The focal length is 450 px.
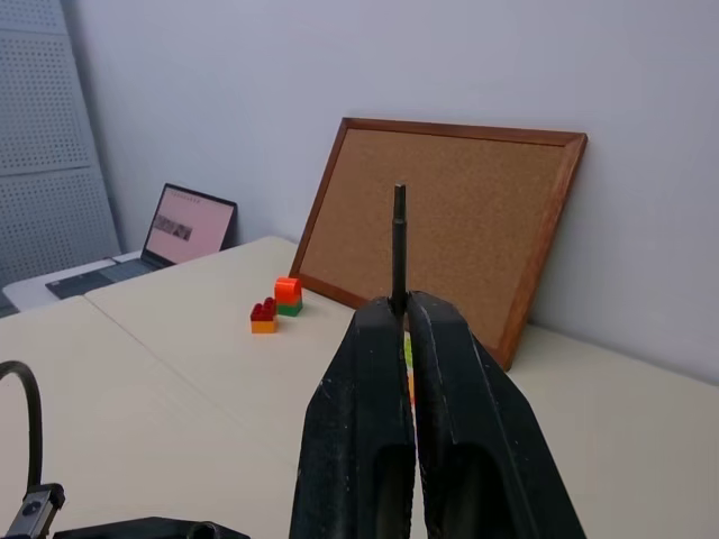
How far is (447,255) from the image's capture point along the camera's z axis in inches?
24.89

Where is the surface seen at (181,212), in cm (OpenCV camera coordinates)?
(-44.2, -14.5, 112.6)

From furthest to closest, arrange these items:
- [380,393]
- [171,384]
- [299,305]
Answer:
[299,305] → [171,384] → [380,393]

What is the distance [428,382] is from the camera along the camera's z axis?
0.07 m

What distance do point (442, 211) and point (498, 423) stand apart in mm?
594

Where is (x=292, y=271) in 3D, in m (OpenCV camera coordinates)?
(-0.109, 0.002, 0.776)

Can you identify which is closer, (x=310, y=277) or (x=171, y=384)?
(x=171, y=384)

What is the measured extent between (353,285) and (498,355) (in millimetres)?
251

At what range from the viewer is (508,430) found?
6.2 centimetres

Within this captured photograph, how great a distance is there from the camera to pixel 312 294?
723 mm

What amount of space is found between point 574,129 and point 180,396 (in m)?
0.57

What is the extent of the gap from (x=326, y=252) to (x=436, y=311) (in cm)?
67.6

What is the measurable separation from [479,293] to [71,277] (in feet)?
3.30

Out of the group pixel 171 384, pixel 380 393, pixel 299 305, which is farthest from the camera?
pixel 299 305

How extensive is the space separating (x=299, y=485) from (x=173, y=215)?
1199 millimetres

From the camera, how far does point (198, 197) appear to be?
1081 mm

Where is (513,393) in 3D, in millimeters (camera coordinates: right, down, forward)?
(24, 19, 67)

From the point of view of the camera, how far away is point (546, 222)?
0.55 meters

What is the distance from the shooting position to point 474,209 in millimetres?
607

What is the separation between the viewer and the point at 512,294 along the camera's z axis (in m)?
0.56

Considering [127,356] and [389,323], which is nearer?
[389,323]

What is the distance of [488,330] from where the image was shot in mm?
572

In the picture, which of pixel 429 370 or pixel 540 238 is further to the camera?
pixel 540 238
